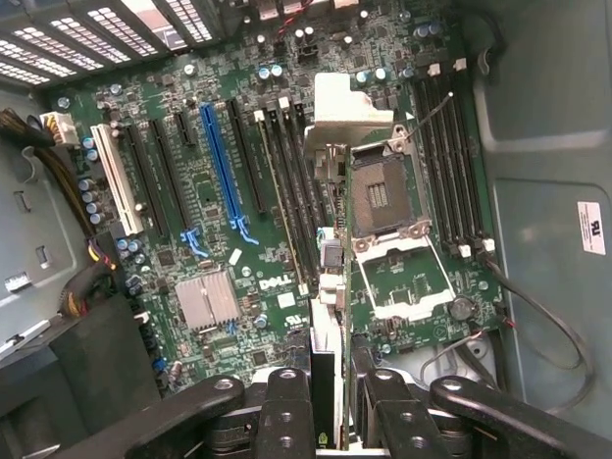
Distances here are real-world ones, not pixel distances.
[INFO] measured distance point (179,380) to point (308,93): 266 millimetres.
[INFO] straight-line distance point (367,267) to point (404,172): 85 millimetres.
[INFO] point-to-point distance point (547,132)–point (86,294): 316 millimetres.
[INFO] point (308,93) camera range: 302 millimetres.
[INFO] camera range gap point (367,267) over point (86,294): 71 millimetres.
